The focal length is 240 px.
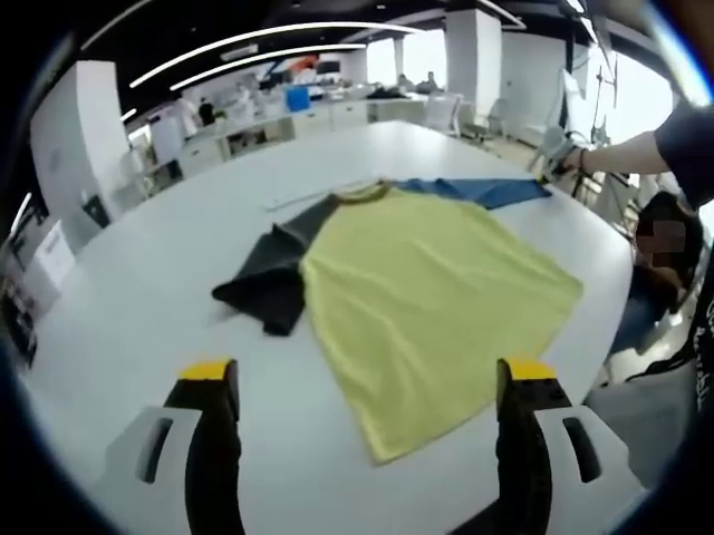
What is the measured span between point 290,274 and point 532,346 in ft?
1.019

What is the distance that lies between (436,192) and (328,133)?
69.7 cm

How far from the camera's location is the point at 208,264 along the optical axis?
34.4 centimetres

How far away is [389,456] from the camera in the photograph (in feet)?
0.495

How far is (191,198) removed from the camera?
0.572m

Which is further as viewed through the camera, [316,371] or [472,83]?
[472,83]

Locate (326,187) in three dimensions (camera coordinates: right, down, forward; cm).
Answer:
(-8.7, -16.4, 50.3)

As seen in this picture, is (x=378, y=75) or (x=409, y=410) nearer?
(x=409, y=410)

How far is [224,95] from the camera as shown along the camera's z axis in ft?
13.638

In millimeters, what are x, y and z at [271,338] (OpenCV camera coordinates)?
(-107, 87, 246)

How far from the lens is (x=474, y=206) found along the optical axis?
1.318 feet

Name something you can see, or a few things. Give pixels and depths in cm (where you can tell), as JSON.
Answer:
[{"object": "T-shirt", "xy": [431, 300], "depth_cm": 27.0}, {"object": "white table", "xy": [135, 300]}]

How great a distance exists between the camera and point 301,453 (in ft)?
0.507

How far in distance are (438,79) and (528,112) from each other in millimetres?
1954

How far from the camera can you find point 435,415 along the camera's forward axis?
0.176m

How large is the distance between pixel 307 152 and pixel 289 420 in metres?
0.771

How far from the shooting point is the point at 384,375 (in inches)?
8.28

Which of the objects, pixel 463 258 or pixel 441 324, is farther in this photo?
pixel 463 258
